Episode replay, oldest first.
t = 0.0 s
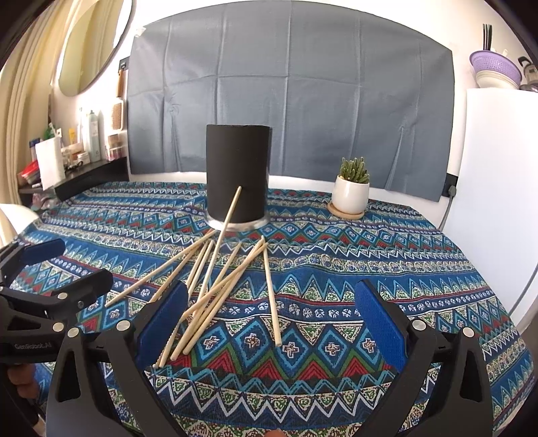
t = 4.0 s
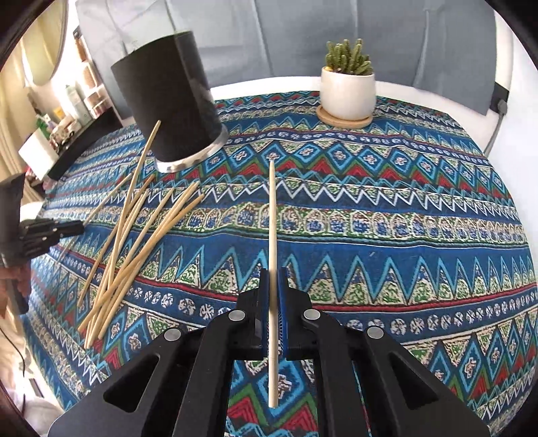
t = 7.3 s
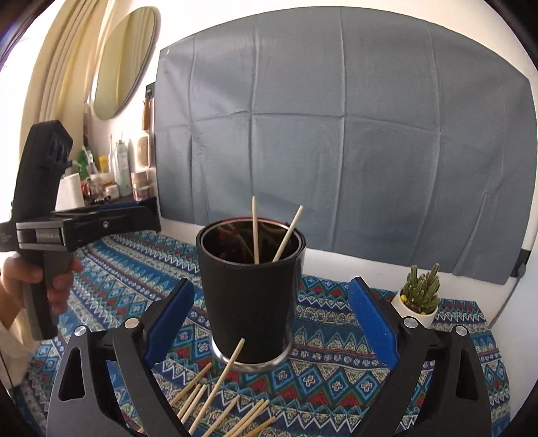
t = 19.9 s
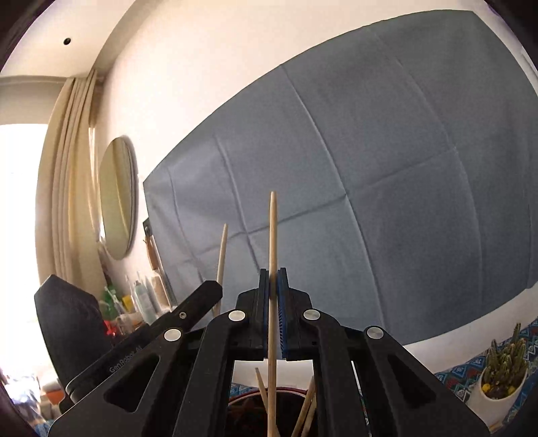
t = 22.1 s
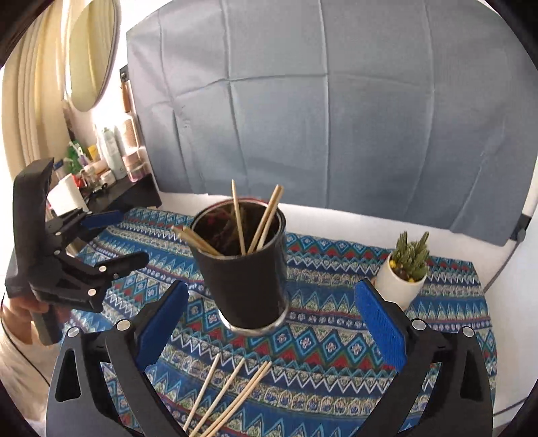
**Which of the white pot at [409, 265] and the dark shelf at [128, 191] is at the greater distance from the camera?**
The dark shelf.

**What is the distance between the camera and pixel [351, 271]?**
346 millimeters.

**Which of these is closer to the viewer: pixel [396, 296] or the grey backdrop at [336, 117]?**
Pixel [396, 296].

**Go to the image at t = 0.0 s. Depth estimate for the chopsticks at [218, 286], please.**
214 millimeters.

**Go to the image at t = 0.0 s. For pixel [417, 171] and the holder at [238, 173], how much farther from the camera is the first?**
250 millimeters.

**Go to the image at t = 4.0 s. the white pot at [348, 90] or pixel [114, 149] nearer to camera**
The white pot at [348, 90].

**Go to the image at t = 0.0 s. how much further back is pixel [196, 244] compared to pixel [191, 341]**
125 millimeters.

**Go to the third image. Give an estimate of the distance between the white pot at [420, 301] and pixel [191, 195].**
610 millimeters.

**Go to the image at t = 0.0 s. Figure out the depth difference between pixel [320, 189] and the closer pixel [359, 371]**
496 millimeters.

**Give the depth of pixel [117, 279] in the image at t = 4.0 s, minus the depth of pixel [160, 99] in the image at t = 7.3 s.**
-364 millimeters.

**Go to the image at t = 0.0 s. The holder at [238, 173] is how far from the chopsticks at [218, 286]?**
165 millimeters.

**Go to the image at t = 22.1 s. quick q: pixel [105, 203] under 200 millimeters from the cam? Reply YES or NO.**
NO.

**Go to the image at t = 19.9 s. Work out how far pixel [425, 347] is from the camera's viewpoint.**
252 millimeters.

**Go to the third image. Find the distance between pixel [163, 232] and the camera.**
709 millimeters.

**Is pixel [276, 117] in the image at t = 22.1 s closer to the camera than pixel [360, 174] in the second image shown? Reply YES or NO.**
NO.

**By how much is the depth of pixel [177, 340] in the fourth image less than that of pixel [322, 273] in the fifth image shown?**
291 millimeters.

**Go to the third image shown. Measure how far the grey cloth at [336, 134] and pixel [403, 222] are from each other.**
236 millimeters.

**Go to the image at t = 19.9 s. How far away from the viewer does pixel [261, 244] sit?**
402 millimeters.

